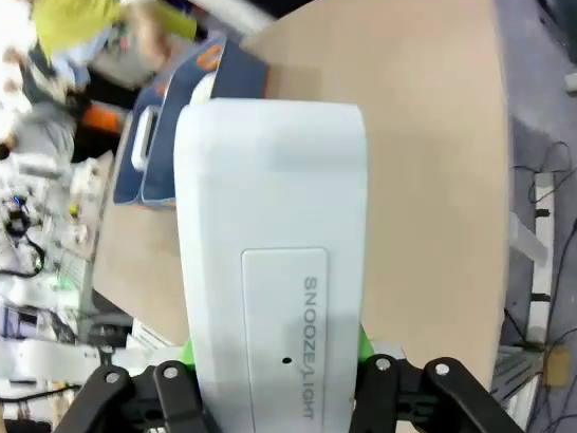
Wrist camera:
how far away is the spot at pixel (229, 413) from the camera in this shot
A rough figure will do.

Approx. 10 cm

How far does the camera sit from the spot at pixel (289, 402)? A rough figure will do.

Approx. 10 cm

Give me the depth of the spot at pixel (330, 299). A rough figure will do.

Approx. 9 cm

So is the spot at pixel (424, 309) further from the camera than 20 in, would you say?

No

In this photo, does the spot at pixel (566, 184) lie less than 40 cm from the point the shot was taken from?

No

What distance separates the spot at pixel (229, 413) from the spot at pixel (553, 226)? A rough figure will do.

Approx. 114 cm

